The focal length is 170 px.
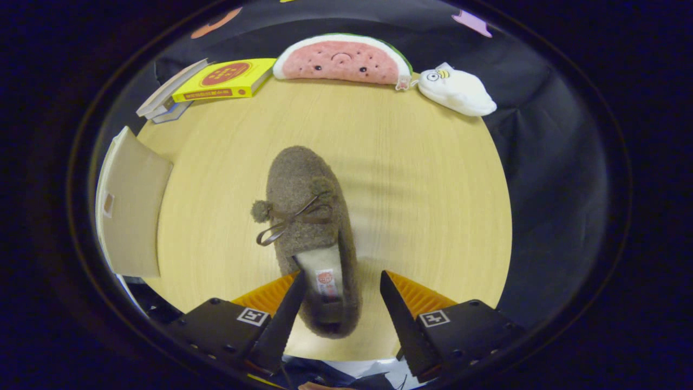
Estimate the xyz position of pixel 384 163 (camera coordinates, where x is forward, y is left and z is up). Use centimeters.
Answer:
(25.0, -4.9, 5.9)

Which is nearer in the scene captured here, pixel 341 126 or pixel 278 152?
pixel 278 152

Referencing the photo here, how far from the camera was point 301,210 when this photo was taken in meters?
0.14

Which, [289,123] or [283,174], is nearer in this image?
[283,174]

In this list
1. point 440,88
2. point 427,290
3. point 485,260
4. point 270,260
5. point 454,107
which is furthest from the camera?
point 454,107

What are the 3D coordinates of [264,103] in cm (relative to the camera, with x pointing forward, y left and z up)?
(26.7, 17.6, 22.0)

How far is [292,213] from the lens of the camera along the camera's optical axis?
0.444ft

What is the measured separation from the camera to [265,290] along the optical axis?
9.6 centimetres

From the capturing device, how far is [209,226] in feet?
0.60

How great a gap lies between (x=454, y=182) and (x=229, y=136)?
404mm

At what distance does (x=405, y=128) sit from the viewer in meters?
0.28

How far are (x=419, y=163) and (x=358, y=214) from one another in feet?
0.45

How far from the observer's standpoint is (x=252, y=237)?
19.0 centimetres

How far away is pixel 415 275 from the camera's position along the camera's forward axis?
0.656 feet

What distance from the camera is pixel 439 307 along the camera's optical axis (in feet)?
0.24

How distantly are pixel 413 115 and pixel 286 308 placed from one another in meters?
0.38

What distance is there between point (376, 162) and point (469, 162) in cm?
19.8

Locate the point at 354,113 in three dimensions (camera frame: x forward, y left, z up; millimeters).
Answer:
(279, -5, 174)

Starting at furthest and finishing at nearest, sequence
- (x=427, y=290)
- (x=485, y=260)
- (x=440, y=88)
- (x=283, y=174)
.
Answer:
(x=440, y=88)
(x=485, y=260)
(x=283, y=174)
(x=427, y=290)

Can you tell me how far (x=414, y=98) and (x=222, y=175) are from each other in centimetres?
42.4

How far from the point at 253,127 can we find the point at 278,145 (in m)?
0.08

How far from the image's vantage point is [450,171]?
262mm

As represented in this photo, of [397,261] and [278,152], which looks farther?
[278,152]
